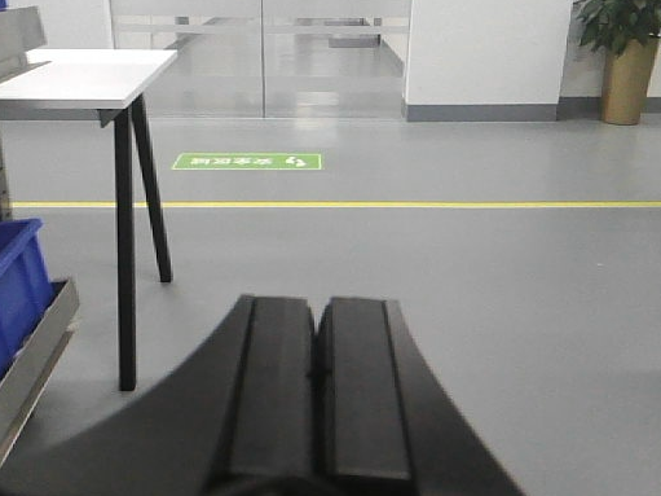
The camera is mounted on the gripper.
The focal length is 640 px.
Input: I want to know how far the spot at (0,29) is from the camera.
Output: 95.4 cm
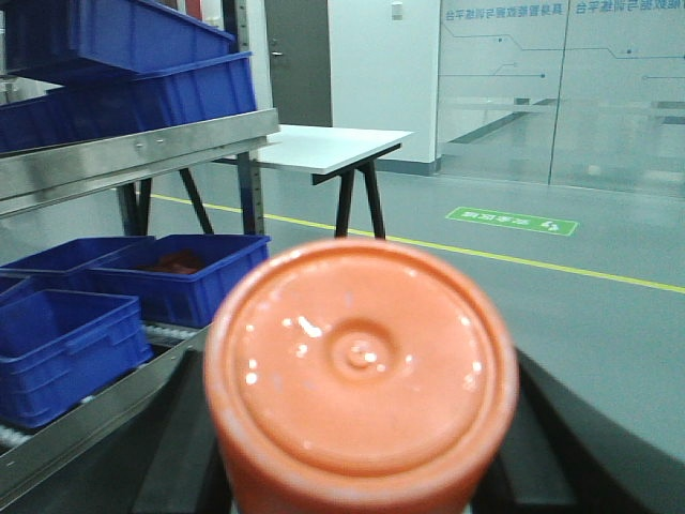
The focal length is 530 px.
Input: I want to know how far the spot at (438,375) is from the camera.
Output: 8.3 cm
